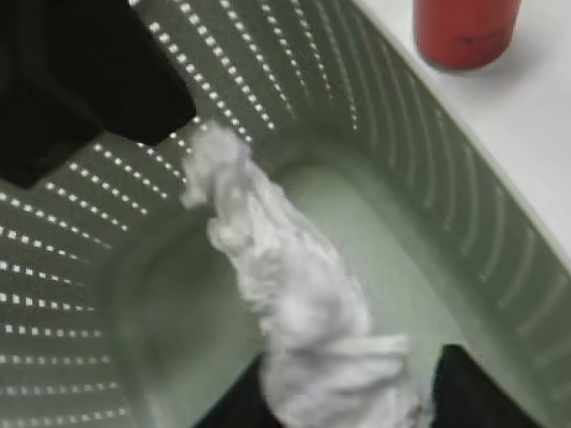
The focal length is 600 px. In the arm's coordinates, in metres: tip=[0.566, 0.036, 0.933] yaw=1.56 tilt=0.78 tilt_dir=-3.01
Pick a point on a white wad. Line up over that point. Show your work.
White wad: pixel (337, 387)
Going straight down, the gripper lands at: (360, 400)
Offset right in the image ≈ -0.003 m
Offset up in the image ≈ 0.001 m
Image right, in the arm's axes = (cos(yaw), sin(yaw)) = (cos(1.56), sin(1.56)) = (0.011, 1.000)
Image up, in the arm's axes = (-sin(yaw), cos(yaw)) = (-1.000, 0.011)
Move = offset right × image right + offset up × image up = -0.003 × (0.011, 1.000) + 0.001 × (-1.000, 0.011) = (-0.001, -0.003) m
New position = tip + move = (0.566, 0.036) + (-0.001, -0.003) = (0.565, 0.033) m
Distance to move = √((-0.001)² + (-0.003)²) = 0.003 m
Lined up to begin with (within 0.02 m)? 0.003 < 0.02, so yes
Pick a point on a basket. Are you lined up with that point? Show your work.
Basket: pixel (112, 329)
Going straight down, the gripper lands at: (360, 400)
Offset right in the image ≈ -0.132 m
Offset up in the image ≈ 0.055 m
Image right, in the arm's axes = (cos(yaw), sin(yaw)) = (cos(1.56), sin(1.56)) = (0.011, 1.000)
Image up, in the arm's axes = (-sin(yaw), cos(yaw)) = (-1.000, 0.011)
Move = offset right × image right + offset up × image up = -0.132 × (0.011, 1.000) + 0.055 × (-1.000, 0.011) = (-0.056, -0.131) m
New position = tip + move = (0.566, 0.036) + (-0.056, -0.131) = (0.510, -0.095) m
Distance to move = √((-0.056)² + (-0.131)²) = 0.142 m
Lined up (within 0.02 m)? 0.142 ≥ 0.02, so no
